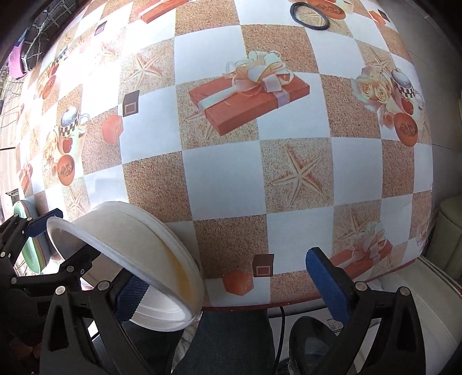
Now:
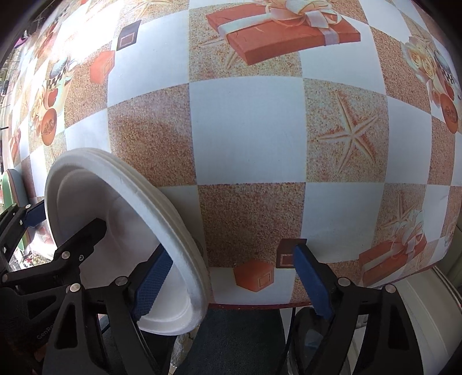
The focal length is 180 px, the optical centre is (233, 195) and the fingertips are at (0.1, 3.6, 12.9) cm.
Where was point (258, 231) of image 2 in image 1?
[237, 250]
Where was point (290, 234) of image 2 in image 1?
[261, 251]
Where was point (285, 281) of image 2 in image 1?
[263, 286]
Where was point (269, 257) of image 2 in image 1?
[247, 269]
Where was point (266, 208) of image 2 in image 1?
[240, 234]
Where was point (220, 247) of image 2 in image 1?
[211, 262]
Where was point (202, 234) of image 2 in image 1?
[198, 255]
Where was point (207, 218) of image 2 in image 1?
[201, 243]
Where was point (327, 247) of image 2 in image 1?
[293, 258]
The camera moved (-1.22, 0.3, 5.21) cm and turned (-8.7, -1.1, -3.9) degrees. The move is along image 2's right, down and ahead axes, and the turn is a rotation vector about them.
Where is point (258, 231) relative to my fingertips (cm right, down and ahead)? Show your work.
Match in image 1: (237, 250)
Lens distortion: small
Corrected for the turn = (237, 250) rotated by (8.7, 1.1, 3.9) degrees = (238, 222)
Disparity in x = 238 − 258 = -20 px
Pixels from centre = 238 − 233 = 5 px
Depth = (focal length × move right − pixels from centre × move ahead) ÷ disparity = (180 × (-1.22) − 5 × 5.21) ÷ (-20) = (-219.6 − 26.05) ÷ (-20) = -245.65 ÷ (-20) = 12.3 cm
Right of the camera = (x − centre x) × depth ÷ focal length = (258 − 233) × 12.3 ÷ 180 = 1.7 cm
Down from the camera = (y − centre y) × depth ÷ focal length = (231 − 195) × 12.3 ÷ 180 = 2.5 cm
Offset = (right, down, depth) − fingertips = (1.7, 2.5, 12.3) − (0.1, 3.6, 12.9) = (1.6, -1.1, -0.6) cm
Between the fingers? maybe
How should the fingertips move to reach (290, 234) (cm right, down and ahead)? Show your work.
Match in image 1: (261, 251)
Lens distortion: too large to triangulate
Depth by eye ≈ 11.5 cm
Right of the camera ≈ 3.9 cm
Down from the camera ≈ 2.7 cm
Offset = (right, down, depth) − fingertips = (3.9, 2.7, 11.5) − (0.1, 3.6, 12.9) = (3.8, -0.9, -1.4) cm
Between the fingers? maybe
